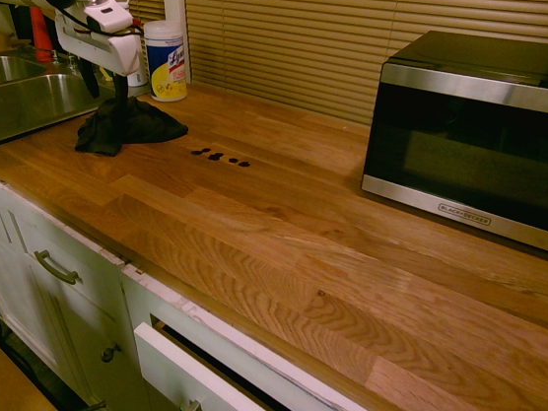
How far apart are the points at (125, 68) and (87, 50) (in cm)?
10.6
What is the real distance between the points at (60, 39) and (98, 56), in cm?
11.5
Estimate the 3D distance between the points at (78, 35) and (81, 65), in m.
0.072
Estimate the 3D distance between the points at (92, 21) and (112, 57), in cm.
6.8
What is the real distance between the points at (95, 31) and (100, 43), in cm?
4.2
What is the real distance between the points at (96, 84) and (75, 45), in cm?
9.2
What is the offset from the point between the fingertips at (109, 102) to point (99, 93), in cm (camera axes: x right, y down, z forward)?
-2.9, -2.2, 1.7
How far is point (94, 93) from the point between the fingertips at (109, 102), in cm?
4.2
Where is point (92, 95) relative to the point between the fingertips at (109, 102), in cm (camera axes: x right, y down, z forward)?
-4.0, -1.6, 0.7
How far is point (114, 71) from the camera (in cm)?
72.9
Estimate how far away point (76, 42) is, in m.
0.744
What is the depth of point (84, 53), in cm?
74.7
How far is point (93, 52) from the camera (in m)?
0.727
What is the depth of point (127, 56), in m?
0.687
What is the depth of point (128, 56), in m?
0.689
